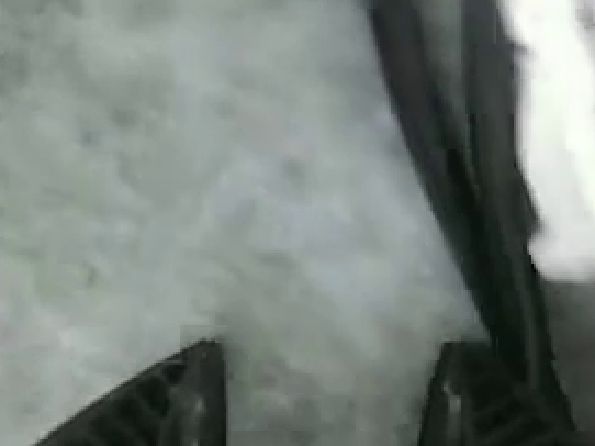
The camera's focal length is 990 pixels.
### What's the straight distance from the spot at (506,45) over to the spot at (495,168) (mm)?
14 millimetres

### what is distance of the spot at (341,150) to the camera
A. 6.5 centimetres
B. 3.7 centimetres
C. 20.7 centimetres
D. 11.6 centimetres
D

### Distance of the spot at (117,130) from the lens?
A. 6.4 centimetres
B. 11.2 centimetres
B

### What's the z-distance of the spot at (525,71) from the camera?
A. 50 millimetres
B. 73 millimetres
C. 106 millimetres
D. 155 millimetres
C

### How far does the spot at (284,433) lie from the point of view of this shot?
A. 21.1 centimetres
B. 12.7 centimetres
B

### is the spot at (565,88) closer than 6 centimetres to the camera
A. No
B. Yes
A

